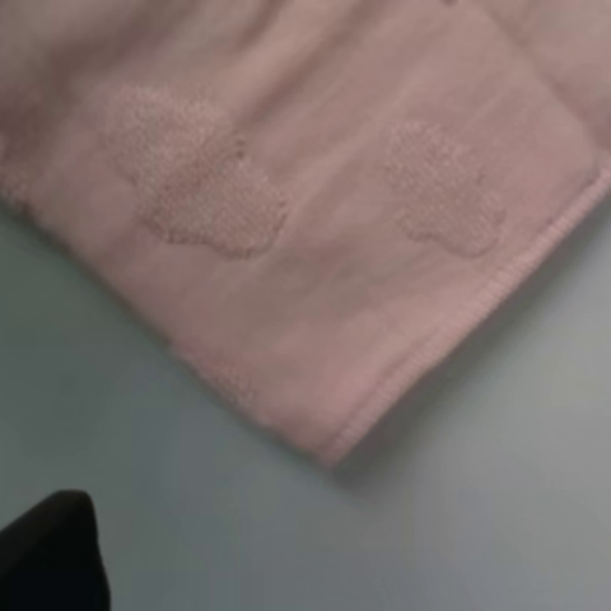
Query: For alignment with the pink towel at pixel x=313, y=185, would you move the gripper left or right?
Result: Left, no doubt.
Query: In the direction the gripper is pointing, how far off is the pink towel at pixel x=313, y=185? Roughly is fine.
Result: Looks like 9 centimetres.
